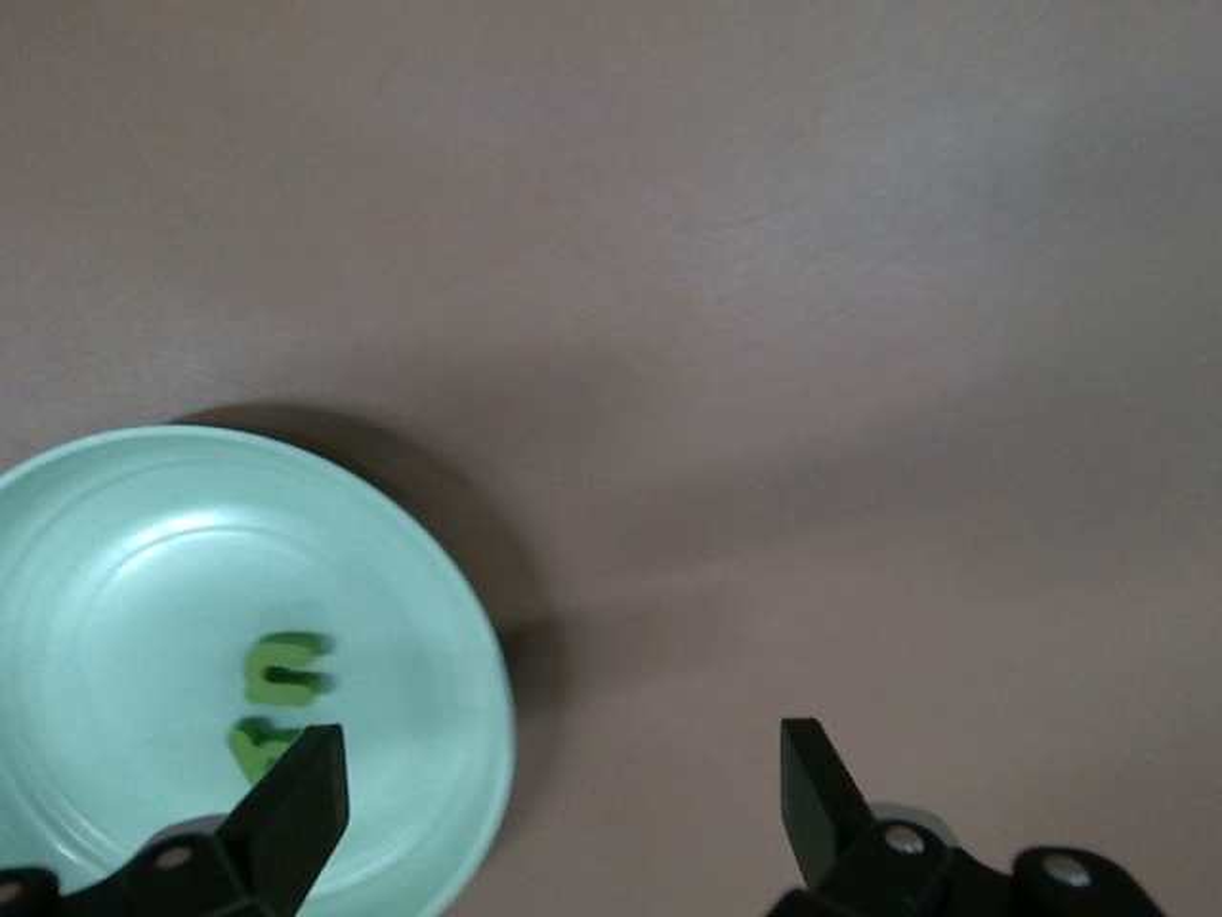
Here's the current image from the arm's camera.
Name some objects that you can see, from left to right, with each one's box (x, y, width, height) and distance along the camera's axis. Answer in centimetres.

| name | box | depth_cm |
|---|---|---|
| mint green plate | [0, 426, 514, 491] | 25.1 |
| green foam letter | [227, 718, 75, 67] | 25.6 |
| green foam letter | [244, 632, 81, 75] | 25.6 |

